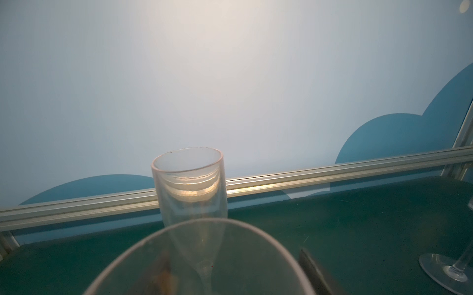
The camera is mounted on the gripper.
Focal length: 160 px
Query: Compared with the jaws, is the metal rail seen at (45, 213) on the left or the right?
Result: Left.
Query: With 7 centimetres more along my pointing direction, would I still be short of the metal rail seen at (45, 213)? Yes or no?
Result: Yes.
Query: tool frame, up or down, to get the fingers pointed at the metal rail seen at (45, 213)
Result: Down.
